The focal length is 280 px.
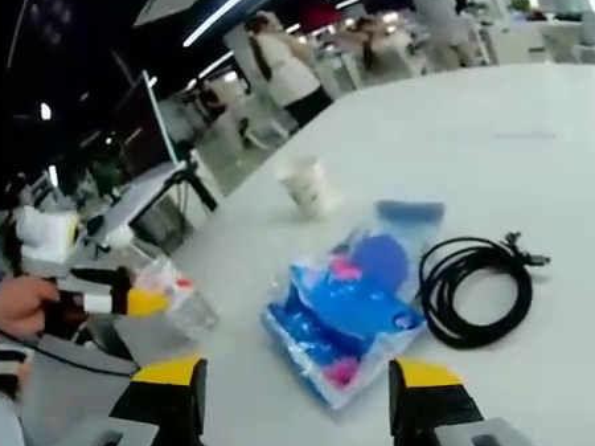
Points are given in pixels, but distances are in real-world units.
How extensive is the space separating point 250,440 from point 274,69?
2150mm

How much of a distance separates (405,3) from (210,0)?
2.596 m

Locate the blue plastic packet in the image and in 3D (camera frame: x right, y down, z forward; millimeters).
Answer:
[351, 311], at (47, 77, 232)

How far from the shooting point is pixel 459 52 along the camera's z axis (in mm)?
1986

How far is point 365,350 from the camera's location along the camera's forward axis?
184mm

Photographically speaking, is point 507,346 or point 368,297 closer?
point 507,346

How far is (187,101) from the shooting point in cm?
402.2

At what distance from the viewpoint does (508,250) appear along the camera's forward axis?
0.688ft

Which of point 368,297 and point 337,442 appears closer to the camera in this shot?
point 337,442

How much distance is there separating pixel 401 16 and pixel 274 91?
1.775 metres

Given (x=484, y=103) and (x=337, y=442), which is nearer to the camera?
(x=337, y=442)

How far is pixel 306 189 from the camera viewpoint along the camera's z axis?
1.332 ft

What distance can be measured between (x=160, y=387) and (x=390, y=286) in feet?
0.749

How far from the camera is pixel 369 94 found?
942mm

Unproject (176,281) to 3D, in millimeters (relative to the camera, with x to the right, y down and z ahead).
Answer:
(-137, 66, 293)

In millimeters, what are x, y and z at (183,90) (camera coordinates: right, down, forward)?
(-1931, -2270, 4117)

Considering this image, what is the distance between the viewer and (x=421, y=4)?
1839mm

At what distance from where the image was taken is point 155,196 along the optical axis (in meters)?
0.537
